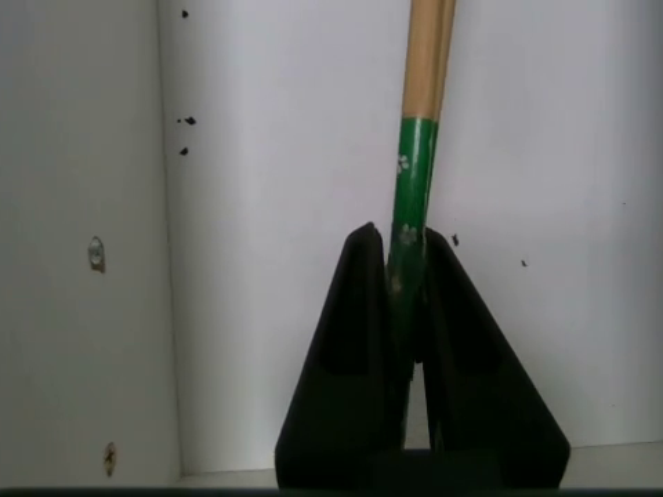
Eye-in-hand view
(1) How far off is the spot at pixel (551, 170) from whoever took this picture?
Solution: 205 millimeters
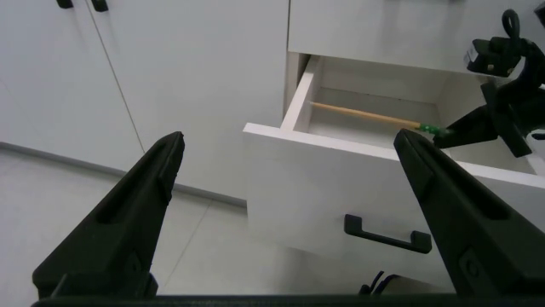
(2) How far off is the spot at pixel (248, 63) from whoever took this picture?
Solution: 507 millimeters
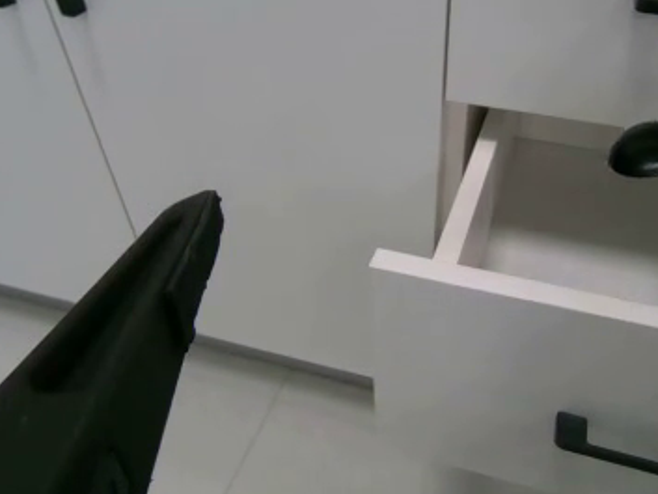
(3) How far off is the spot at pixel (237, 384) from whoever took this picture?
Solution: 914 millimeters
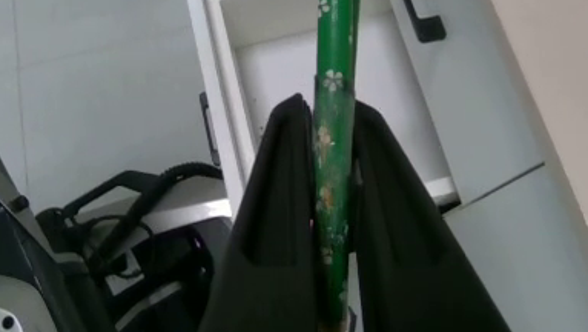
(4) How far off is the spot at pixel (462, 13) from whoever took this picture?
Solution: 385 millimeters
